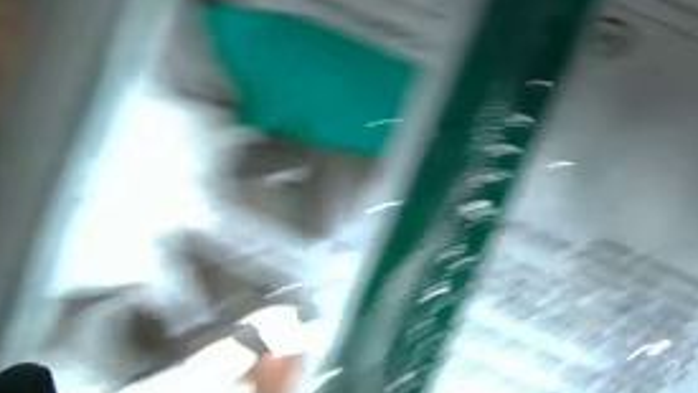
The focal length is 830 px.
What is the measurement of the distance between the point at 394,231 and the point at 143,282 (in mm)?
50

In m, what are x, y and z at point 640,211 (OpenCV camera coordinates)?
(0.055, 0.003, 0.150)

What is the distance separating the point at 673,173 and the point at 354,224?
0.06 metres

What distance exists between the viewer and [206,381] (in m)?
0.17

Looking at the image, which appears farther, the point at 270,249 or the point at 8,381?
the point at 270,249

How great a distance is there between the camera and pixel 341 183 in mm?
160

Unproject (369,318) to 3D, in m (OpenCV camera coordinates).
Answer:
(0.004, 0.023, 0.162)

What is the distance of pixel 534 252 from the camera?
0.15m

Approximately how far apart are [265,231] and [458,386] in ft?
0.16

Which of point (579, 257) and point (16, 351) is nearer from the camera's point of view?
point (579, 257)

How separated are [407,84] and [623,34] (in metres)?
0.04

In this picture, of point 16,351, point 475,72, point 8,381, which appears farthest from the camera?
point 16,351

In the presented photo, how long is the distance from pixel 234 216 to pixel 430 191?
3.8 cm

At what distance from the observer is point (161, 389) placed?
171mm

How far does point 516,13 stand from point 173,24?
0.218 feet

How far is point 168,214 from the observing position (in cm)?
16.8

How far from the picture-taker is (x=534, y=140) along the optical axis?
15.2 centimetres

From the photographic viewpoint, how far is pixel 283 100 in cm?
16.1

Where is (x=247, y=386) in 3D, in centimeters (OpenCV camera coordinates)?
(-1.9, 3.7, 16.8)

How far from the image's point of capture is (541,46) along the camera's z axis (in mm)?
150

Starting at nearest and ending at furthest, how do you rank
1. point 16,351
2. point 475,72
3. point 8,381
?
point 8,381 < point 475,72 < point 16,351

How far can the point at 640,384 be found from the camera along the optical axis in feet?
0.51
